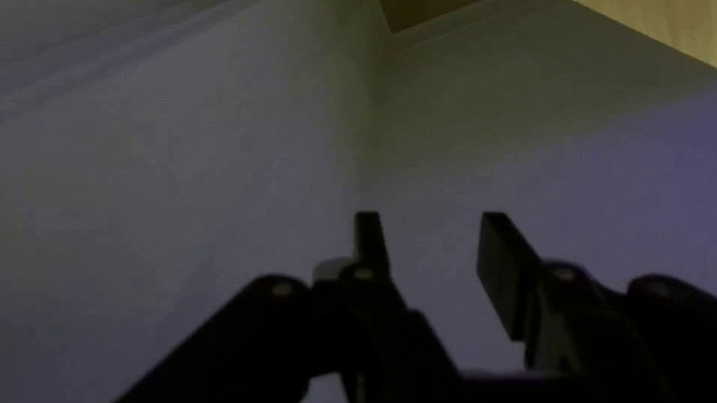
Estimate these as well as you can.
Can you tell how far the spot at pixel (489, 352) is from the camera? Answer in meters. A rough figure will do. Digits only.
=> 0.33
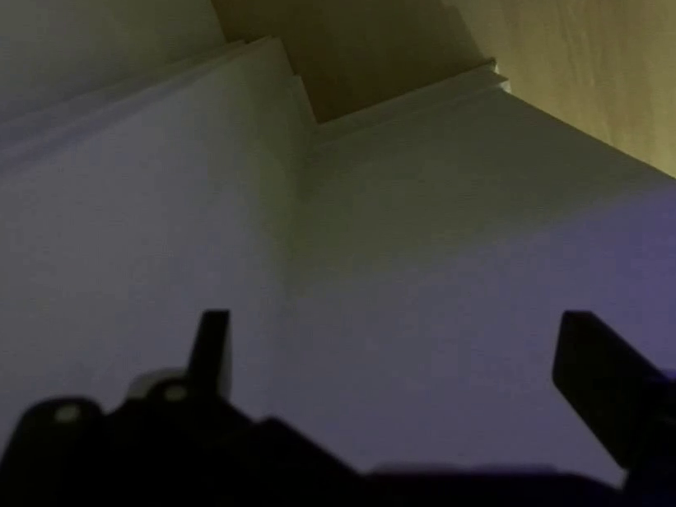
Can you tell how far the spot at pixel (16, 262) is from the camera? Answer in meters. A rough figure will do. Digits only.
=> 0.20
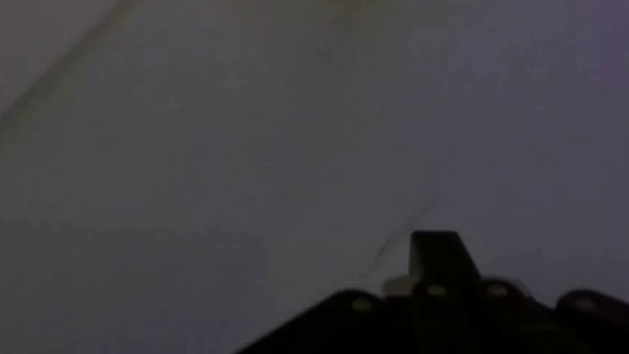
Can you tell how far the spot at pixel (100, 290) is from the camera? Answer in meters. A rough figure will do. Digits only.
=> 0.23
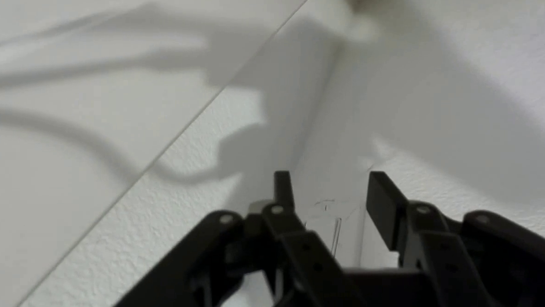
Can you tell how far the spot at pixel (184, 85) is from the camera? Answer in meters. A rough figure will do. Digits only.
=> 0.26
